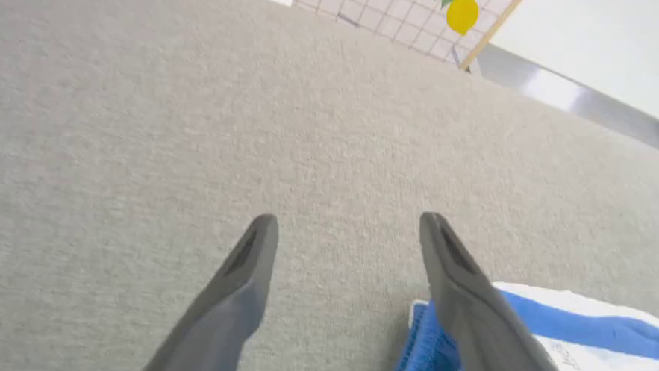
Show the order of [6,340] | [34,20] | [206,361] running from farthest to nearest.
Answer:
[34,20] → [6,340] → [206,361]

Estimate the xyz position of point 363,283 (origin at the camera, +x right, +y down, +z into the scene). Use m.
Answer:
(0.020, 0.058, 0.213)

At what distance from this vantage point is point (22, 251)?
16.4 cm

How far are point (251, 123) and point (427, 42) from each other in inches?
30.21

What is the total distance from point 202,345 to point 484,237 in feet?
0.793

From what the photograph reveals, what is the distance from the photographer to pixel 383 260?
8.88 inches

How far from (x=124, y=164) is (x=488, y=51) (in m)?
1.147

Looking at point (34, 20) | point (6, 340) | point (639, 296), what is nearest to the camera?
point (6, 340)

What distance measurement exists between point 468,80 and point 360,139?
18.7 centimetres

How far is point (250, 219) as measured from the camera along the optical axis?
209 mm

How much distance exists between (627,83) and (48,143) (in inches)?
59.16

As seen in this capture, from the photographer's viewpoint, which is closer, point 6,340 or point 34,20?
point 6,340

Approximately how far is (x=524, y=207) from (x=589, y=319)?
9.7 centimetres

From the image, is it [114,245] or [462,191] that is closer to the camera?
[114,245]

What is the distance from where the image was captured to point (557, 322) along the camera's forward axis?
0.752 feet

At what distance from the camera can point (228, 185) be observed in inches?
8.47

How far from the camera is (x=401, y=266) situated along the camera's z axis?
0.228 m

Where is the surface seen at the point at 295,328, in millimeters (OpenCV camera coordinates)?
(-18, 75, 188)

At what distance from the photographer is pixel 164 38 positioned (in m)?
0.261

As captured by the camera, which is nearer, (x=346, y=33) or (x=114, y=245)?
(x=114, y=245)

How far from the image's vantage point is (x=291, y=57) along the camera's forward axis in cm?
29.7

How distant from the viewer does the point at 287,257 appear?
205mm

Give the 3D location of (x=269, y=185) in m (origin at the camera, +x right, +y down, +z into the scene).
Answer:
(-0.037, 0.000, 0.225)
